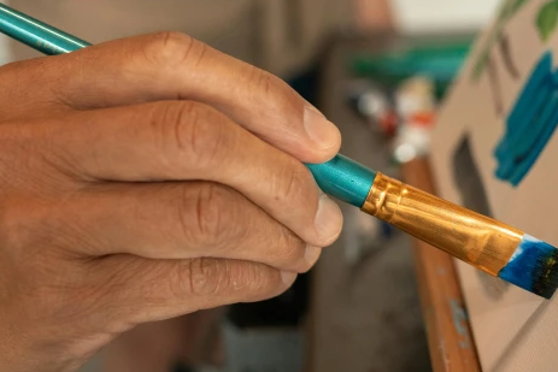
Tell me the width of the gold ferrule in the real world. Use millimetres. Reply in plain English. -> Probably around 13 mm.
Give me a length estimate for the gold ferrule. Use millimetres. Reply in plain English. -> I'd put the gold ferrule at 43 mm.
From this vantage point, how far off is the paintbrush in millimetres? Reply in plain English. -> I'd say 229 mm.
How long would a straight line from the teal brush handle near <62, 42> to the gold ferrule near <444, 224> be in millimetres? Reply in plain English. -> ~120 mm
